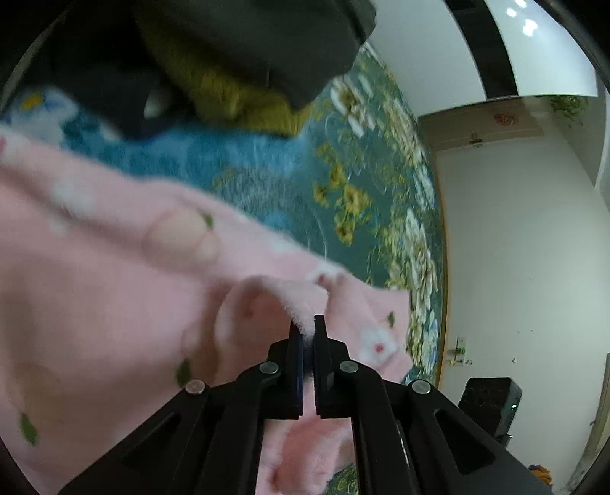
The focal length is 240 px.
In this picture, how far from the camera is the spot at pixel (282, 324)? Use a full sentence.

The camera is separated from the spot at pixel (282, 324) by 5 in.

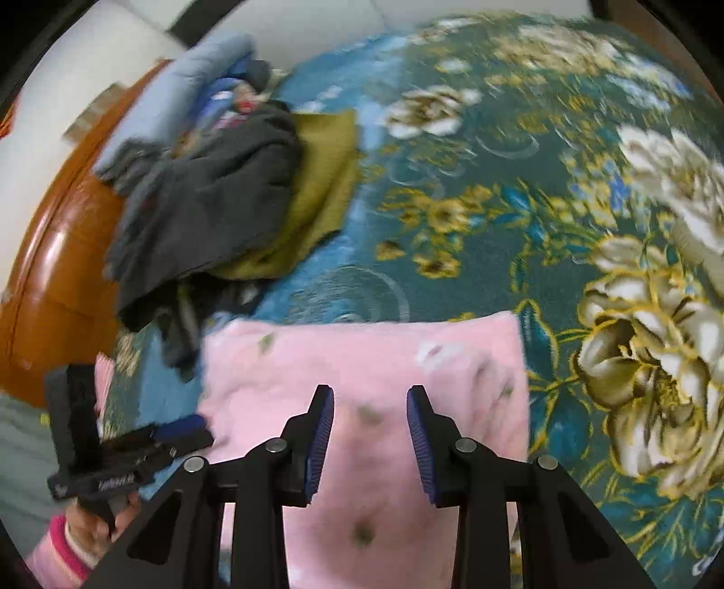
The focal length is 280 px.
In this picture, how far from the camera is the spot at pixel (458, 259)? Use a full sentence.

The camera is separated from the spot at pixel (458, 259) by 9 in.

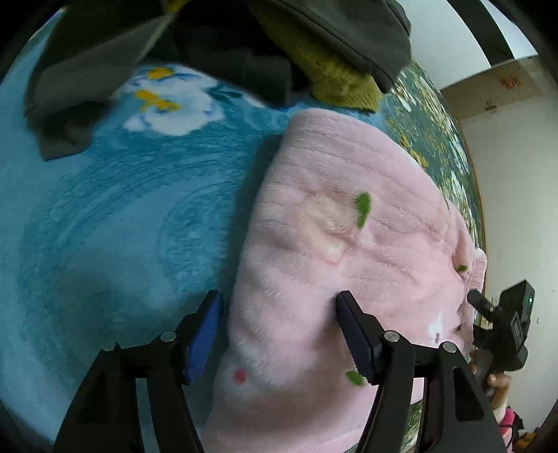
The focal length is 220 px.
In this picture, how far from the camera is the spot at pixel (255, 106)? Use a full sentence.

The camera is separated from the spot at pixel (255, 106) by 7 in.

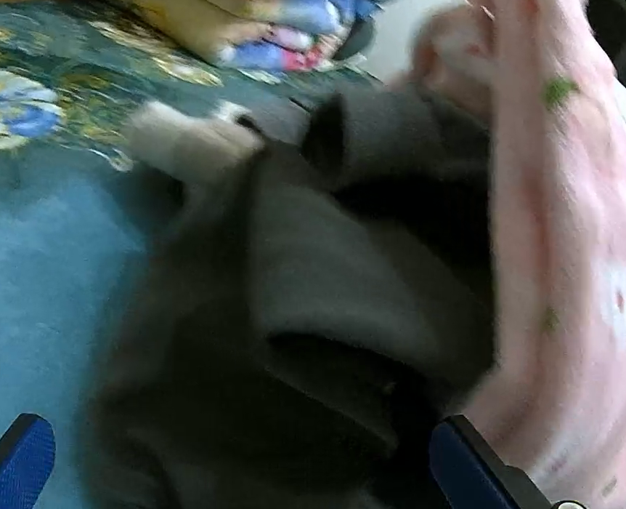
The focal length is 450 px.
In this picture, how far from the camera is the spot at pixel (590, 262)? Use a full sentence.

The camera is separated from the spot at pixel (590, 262) by 5 in.

